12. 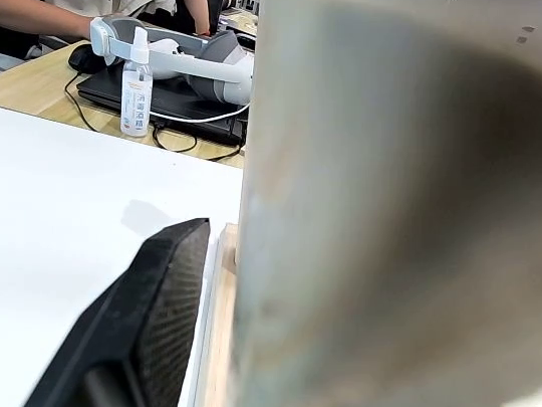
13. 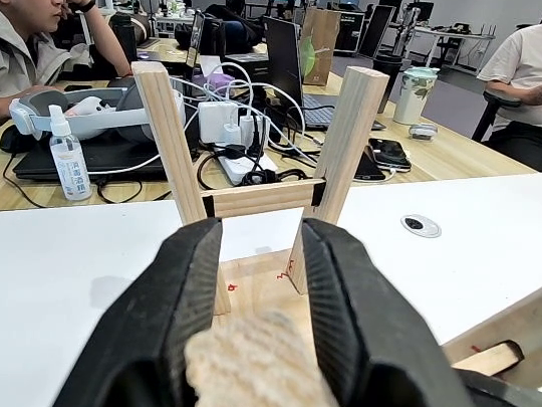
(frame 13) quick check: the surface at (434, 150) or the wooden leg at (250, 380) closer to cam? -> Going with the wooden leg at (250, 380).
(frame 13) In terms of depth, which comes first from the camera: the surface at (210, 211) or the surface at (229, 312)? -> The surface at (210, 211) is in front.
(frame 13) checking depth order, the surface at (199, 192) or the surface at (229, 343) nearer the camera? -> That would be the surface at (229, 343).
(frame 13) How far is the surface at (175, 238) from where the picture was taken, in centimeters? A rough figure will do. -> That's 8cm.
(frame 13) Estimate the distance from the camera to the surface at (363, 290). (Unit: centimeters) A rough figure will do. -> Roughly 6cm from the viewpoint.
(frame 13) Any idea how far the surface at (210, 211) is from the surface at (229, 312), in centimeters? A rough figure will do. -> Somewhere around 12cm.
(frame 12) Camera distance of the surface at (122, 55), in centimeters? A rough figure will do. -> That's 50cm.
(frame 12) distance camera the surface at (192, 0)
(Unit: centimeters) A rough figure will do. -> Its depth is about 103cm.
